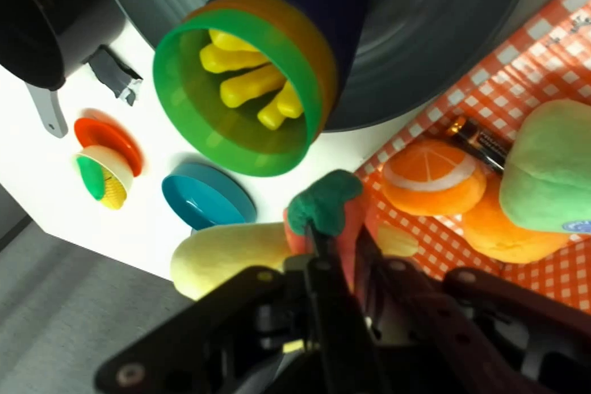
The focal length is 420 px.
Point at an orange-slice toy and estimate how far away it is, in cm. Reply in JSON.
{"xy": [432, 179], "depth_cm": 23.1}
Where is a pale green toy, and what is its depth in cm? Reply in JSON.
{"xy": [562, 165], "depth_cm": 17.8}
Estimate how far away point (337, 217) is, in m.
0.157
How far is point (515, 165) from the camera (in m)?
0.206
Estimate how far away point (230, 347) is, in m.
0.104
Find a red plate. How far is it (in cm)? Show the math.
Position in the image: (112, 136)
Edge pixels: (74, 122), (142, 160)
Apparent size = √((142 − 74)² + (160 − 122)²) = 78 px
True size ≈ 9.4 cm
Distance = focal length × true size / apparent size = 420 × 9.4 / 78 = 50.6 cm
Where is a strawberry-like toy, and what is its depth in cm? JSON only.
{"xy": [355, 213], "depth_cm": 16.1}
